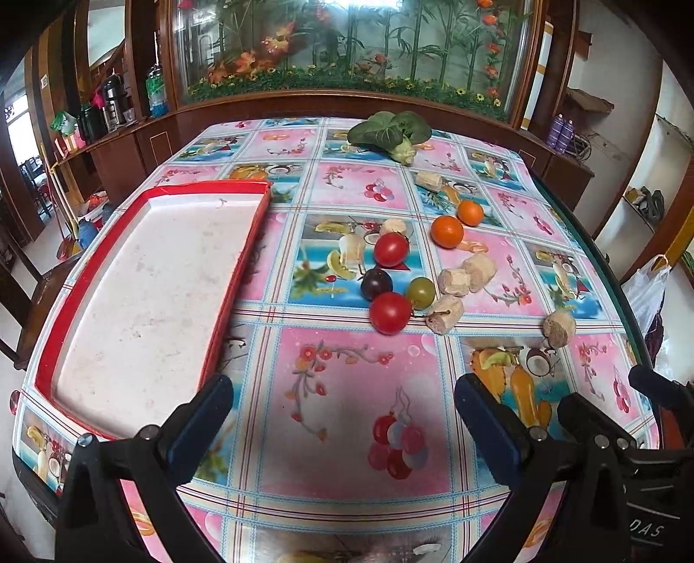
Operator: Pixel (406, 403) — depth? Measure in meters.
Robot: Roughly 0.169 m
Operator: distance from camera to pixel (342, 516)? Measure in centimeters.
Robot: Roughly 11.9 cm
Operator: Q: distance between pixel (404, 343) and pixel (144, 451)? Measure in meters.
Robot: Roughly 0.181 m
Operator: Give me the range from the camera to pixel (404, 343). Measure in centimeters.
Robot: Roughly 19.8 cm
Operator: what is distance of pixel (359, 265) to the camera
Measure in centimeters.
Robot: Roughly 24.5 cm
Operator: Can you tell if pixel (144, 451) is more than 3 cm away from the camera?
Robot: Yes
